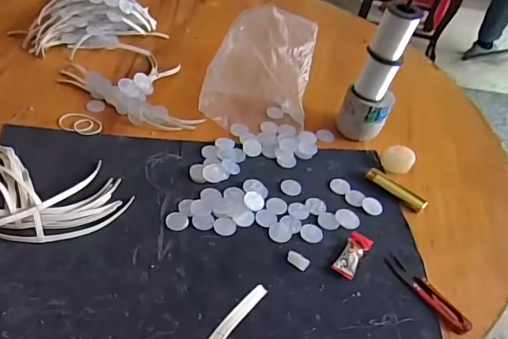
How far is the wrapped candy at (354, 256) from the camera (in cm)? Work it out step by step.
Opposite edges: (364, 235), (341, 275)
Physical size ≈ 5.2 cm
Apparent size = √((364 - 341)² + (275 - 235)²) = 46 px
Focal length ≈ 440 px
Distance = focal length × physical size / apparent size = 440 × 5.2 / 46 = 49.7 cm
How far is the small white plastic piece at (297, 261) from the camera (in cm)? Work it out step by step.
Opposite edges: (287, 253), (307, 267)
Physical size ≈ 2.7 cm
Apparent size = √((307 - 287)² + (267 - 253)²) = 24 px
Distance = focal length × physical size / apparent size = 440 × 2.7 / 24 = 49.5 cm
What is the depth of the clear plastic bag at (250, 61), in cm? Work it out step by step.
Opposite edges: (255, 7), (255, 133)
Physical size ≈ 18.9 cm
Apparent size = 133 - 7 = 126 px
Distance = focal length × physical size / apparent size = 440 × 18.9 / 126 = 66.0 cm
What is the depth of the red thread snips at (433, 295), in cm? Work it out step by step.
Opposite edges: (387, 257), (467, 332)
Physical size ≈ 11.7 cm
Apparent size = √((467 - 387)² + (332 - 257)²) = 110 px
Distance = focal length × physical size / apparent size = 440 × 11.7 / 110 = 46.8 cm
